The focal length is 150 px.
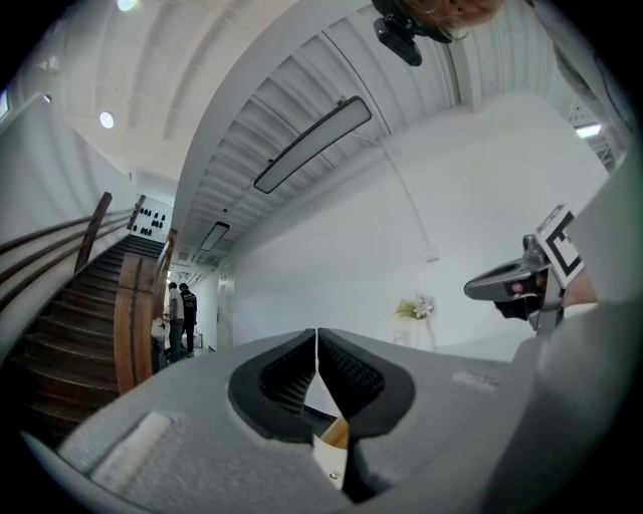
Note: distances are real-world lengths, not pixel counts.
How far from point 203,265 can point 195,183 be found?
336.0cm

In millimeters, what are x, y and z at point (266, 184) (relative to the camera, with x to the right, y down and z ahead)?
(-519, -702, 1394)

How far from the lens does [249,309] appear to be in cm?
221.3

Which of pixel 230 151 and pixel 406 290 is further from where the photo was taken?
pixel 230 151

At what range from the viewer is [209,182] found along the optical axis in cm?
163.2

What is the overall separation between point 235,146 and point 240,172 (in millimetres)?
364

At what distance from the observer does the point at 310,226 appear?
171.0 cm

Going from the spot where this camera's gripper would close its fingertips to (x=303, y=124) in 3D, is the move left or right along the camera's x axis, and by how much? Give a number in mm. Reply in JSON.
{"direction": "left", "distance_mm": 148}

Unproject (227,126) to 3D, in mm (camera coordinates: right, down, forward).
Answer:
(-827, -1159, 1009)

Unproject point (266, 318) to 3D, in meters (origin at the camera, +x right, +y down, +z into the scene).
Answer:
(-0.689, 0.855, 1.866)

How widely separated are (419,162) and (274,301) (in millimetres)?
2130

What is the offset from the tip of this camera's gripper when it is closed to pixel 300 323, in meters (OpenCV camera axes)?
(-0.191, 0.659, 1.359)

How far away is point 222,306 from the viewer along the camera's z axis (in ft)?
10.21

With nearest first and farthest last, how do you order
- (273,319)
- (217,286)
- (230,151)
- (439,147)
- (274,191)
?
(439,147) < (230,151) < (273,319) < (274,191) < (217,286)

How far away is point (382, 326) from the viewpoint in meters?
0.97

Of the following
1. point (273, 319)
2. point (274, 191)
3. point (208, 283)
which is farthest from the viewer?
point (208, 283)

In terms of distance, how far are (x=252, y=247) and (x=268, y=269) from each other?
796 mm

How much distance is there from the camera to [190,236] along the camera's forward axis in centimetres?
277.5

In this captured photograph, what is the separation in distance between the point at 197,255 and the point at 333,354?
4.64 meters

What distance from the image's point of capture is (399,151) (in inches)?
46.09

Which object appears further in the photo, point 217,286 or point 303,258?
point 217,286

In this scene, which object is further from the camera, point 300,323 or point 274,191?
point 274,191

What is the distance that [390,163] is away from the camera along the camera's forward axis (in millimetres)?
1215

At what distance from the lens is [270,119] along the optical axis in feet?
3.58

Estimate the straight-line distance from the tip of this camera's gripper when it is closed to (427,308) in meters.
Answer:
0.83

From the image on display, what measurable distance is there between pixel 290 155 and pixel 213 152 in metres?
0.90

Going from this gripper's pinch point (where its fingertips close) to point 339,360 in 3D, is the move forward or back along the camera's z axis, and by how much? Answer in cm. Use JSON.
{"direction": "back", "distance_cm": 2.9}
